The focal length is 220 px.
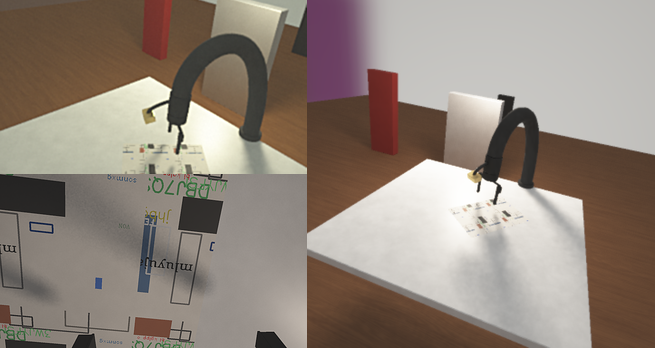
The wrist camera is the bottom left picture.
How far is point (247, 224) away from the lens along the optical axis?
15.3 centimetres

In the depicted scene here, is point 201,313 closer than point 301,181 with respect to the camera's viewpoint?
No

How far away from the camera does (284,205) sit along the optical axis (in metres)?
0.149

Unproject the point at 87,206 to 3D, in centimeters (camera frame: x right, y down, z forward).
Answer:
(-4.4, -3.6, 14.7)

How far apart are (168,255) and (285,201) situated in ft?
0.286

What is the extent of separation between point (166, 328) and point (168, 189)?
0.348ft

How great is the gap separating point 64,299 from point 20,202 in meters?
0.074

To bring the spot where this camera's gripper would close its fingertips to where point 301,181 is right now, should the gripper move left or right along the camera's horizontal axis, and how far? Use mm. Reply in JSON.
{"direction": "right", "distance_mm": 83}

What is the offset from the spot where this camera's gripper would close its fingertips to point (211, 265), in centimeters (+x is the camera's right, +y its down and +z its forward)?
(2.8, -5.0, 1.4)

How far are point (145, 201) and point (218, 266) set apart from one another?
70 millimetres

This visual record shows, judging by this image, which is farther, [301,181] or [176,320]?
[176,320]

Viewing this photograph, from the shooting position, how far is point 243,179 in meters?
0.144

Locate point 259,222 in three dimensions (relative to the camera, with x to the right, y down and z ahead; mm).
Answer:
(73, -26, 153)

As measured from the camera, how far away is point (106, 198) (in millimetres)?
146

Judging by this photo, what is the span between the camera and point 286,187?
0.479ft

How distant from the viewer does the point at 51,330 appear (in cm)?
17.7

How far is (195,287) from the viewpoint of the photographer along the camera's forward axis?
0.167 metres

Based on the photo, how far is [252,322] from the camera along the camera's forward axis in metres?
0.177

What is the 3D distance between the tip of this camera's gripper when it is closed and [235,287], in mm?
61

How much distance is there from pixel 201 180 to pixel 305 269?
0.336ft

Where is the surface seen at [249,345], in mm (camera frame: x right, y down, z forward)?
(80, 70, 184)

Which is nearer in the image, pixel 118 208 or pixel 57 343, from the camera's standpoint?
pixel 118 208

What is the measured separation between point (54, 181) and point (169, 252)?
0.089 m

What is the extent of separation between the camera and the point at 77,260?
15.9 cm
